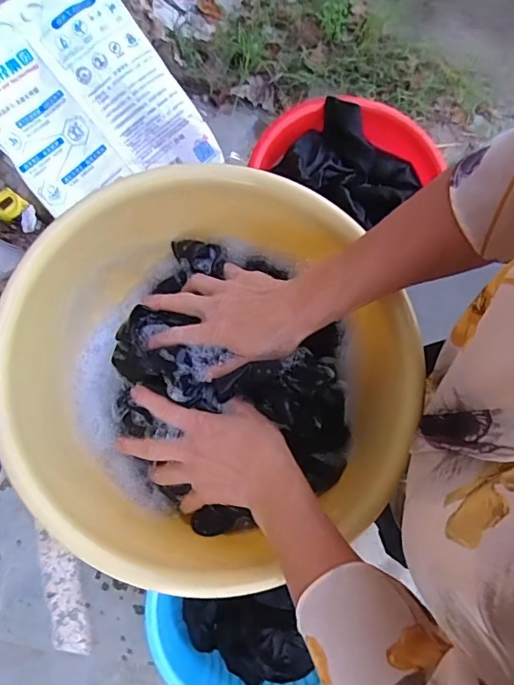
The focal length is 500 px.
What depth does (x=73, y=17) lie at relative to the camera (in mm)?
874

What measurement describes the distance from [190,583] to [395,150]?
76.4 cm

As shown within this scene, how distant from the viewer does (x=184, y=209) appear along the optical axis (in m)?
0.514

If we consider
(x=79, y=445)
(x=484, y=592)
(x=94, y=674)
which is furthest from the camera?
(x=94, y=674)

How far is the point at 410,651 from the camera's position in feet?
0.976

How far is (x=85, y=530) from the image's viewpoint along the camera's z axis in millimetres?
398

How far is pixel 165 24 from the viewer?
1529 millimetres

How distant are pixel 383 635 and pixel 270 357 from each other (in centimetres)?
23.7

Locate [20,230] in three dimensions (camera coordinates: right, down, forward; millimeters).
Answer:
(-683, -319, 1449)

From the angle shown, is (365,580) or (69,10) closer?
(365,580)

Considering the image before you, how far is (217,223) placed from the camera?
0.530 m

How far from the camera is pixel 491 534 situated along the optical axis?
0.753 feet

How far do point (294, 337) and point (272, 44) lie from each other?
1.510 meters

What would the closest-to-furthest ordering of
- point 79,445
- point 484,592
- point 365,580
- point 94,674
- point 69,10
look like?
1. point 484,592
2. point 365,580
3. point 79,445
4. point 69,10
5. point 94,674

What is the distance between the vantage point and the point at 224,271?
519 mm

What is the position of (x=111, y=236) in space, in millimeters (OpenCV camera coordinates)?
(-144, -104, 497)

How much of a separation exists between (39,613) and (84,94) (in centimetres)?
93.3

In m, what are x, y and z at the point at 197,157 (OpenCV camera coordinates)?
(-0.116, -0.355, 0.982)

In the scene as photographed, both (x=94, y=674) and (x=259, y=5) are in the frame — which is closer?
(x=94, y=674)

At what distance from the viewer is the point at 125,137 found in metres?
0.938

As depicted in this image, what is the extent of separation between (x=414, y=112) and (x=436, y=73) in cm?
16.2

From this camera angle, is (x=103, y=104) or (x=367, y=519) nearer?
(x=367, y=519)
